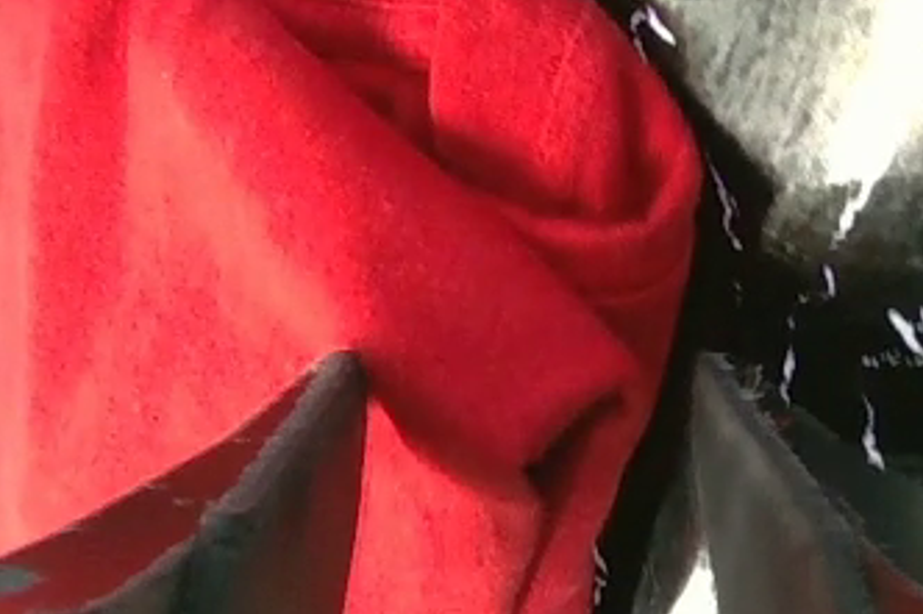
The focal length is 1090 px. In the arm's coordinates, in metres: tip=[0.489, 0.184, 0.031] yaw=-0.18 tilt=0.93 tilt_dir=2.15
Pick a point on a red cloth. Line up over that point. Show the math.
Red cloth: pixel (371, 137)
Spot straight below the gripper: (526, 373)
Error right in the picture ≈ -0.027 m
Error up in the picture ≈ 0.030 m
Picture right, in the arm's axes = (cos(yaw), sin(yaw)) = (cos(-0.18), sin(-0.18)) = (0.984, -0.179)
Picture up, in the arm's axes = (-sin(yaw), cos(yaw)) = (0.179, 0.984)
Move = error right · picture right + error up · picture up = -0.027 · (0.984, -0.179) + 0.030 · (0.179, 0.984) = (-0.021, 0.034) m
New position = tip + move = (0.489, 0.184) + (-0.021, 0.034) = (0.468, 0.218) m
Length of the move = √((-0.021)² + 0.034²) = 0.040 m
Lined up before the move (within 0.02 m)? 0.040 ≥ 0.02, so no
